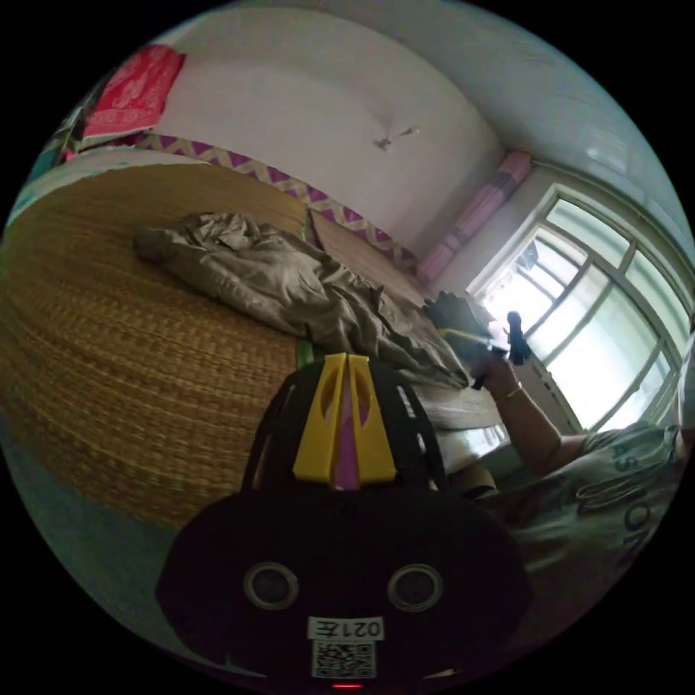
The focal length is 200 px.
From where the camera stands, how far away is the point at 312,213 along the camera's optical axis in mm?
1349

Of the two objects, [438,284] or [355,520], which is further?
[438,284]

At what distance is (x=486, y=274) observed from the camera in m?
1.662

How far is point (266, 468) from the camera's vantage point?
0.200 feet

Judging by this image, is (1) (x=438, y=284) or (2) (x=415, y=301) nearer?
(2) (x=415, y=301)

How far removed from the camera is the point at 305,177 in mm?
1395

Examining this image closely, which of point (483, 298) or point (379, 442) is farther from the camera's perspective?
point (483, 298)

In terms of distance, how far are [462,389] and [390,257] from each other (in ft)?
5.850

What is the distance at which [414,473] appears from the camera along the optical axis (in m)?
0.060

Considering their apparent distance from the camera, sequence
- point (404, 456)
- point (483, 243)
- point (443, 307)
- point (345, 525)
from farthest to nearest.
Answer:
point (483, 243) → point (443, 307) → point (404, 456) → point (345, 525)

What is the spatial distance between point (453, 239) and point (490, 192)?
68.0 cm

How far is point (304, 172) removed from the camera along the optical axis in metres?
1.359

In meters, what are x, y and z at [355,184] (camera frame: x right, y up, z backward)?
(0.035, 1.558, -1.509)

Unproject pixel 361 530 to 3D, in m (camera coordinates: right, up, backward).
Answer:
(0.002, -0.045, -0.040)

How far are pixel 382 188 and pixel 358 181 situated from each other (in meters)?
0.240

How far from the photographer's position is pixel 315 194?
1520 millimetres

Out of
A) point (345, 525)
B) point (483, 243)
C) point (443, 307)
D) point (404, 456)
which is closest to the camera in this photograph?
point (345, 525)

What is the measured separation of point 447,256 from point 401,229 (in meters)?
0.557

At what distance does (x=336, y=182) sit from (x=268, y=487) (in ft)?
7.009

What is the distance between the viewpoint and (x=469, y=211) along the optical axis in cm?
155.4

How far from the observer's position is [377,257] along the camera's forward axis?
5.080 ft

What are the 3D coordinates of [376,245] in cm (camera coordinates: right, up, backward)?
(26.2, 113.7, -198.5)

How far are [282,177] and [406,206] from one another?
1.220 m
